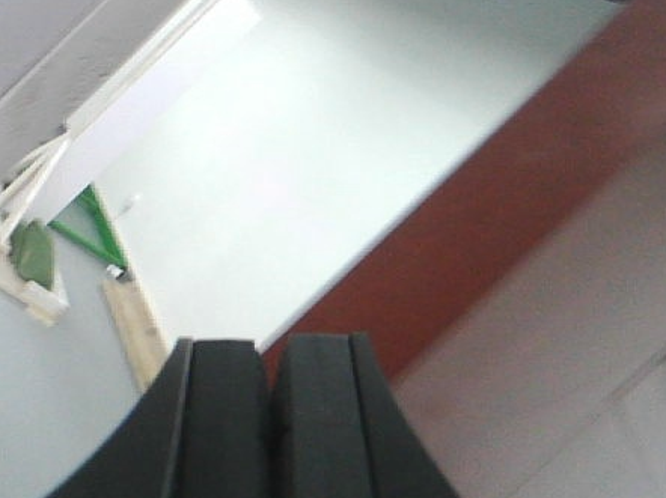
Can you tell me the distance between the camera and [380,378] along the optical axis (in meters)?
0.102

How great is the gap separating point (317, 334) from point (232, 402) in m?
0.018

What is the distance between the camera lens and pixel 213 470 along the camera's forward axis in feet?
0.278

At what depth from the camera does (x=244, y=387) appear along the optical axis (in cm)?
9.8

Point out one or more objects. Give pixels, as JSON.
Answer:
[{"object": "brown door", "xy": [559, 158]}]

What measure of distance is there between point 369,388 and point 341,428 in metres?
0.010

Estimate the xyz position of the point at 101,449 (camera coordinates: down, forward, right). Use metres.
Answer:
(0.023, 0.085, -0.026)

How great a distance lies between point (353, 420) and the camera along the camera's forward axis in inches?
3.63

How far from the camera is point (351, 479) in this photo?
0.272ft

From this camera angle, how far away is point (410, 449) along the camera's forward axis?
3.51 inches

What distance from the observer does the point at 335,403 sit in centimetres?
9.5

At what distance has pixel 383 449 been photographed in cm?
8.8

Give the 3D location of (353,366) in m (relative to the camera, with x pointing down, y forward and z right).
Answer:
(0.016, 0.103, 0.003)
